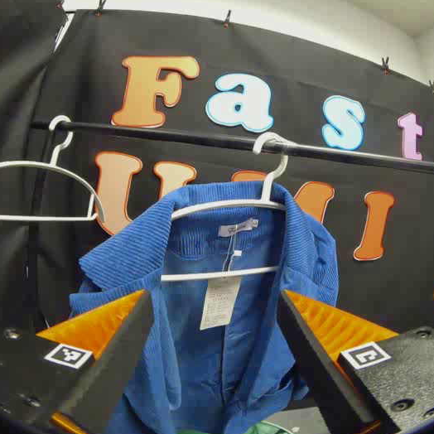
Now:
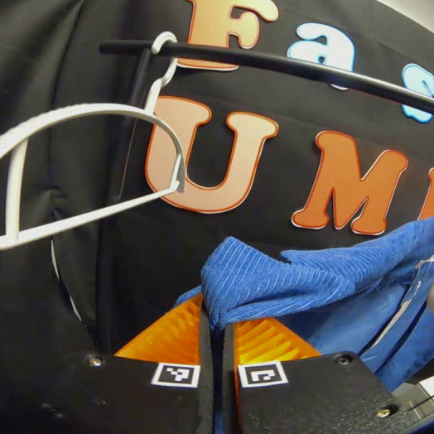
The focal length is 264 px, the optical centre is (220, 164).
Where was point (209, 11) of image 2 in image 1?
[141, 75]
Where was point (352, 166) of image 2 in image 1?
hidden
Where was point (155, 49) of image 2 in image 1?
[51, 127]
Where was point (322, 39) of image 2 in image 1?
[239, 88]
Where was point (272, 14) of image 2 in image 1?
[194, 71]
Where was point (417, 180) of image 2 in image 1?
[351, 206]
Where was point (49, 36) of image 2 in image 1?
[18, 102]
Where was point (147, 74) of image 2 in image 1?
[53, 142]
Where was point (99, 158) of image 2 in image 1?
[60, 201]
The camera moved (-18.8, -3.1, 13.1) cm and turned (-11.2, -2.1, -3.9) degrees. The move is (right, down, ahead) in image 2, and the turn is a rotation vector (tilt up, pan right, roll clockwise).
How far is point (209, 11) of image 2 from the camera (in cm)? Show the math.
Same point in image 1: (141, 75)
Lens distortion: too large to triangulate
Depth by eye ≈ 65.7 cm
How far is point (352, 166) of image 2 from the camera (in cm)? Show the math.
Same point in image 1: hidden, so can't triangulate
Depth by eye ≈ 68.8 cm
